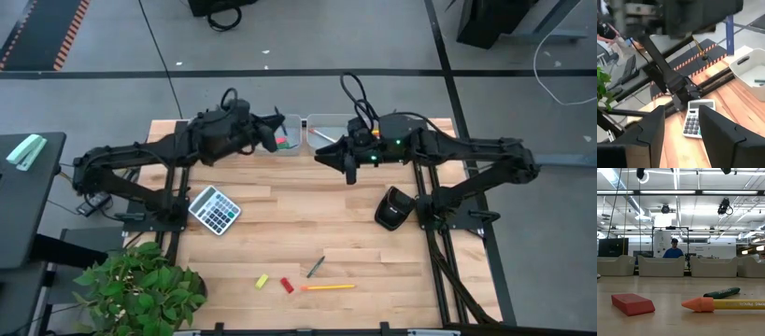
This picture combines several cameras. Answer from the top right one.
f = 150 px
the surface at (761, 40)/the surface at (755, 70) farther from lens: the surface at (761, 40)
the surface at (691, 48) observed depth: 3.10 m
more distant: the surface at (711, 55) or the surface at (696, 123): the surface at (711, 55)
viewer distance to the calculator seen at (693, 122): 0.58 m
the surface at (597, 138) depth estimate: 2.49 m
